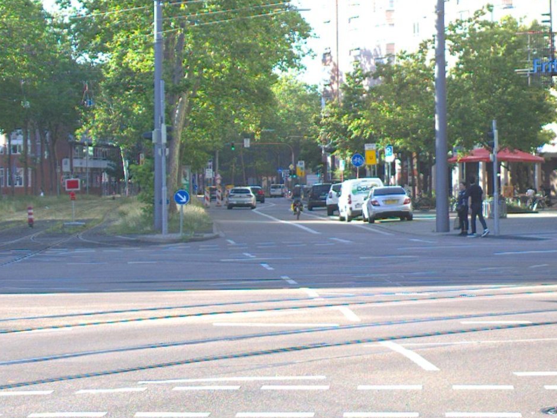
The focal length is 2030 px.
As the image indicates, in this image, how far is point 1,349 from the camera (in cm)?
1975

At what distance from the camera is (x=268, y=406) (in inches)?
563

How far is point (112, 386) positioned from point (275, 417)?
2.76 m

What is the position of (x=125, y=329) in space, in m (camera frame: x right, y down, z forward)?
(-1.65, 1.29, 21.85)

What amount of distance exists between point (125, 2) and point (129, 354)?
194ft

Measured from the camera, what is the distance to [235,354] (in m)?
19.1

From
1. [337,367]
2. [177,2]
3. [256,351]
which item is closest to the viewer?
[337,367]

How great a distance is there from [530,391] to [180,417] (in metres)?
3.11

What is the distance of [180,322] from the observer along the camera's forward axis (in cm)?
2310

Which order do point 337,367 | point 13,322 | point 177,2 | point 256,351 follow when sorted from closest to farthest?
point 337,367
point 256,351
point 13,322
point 177,2

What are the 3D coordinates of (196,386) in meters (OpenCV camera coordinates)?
(-0.64, 1.37, 15.79)

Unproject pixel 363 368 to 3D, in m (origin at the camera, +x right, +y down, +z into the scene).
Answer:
(0.71, 1.33, 17.08)

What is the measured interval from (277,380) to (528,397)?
2345mm

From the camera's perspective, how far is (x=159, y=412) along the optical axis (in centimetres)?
1399

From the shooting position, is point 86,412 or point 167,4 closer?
point 86,412

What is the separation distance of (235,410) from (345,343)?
617 centimetres

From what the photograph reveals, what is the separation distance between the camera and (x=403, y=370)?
16816mm

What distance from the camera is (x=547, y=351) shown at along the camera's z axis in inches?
722

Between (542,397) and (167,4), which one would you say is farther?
(167,4)

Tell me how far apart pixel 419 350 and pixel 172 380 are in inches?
130

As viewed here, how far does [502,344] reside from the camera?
19.4 m

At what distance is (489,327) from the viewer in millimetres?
21976

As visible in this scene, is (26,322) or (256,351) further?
(26,322)
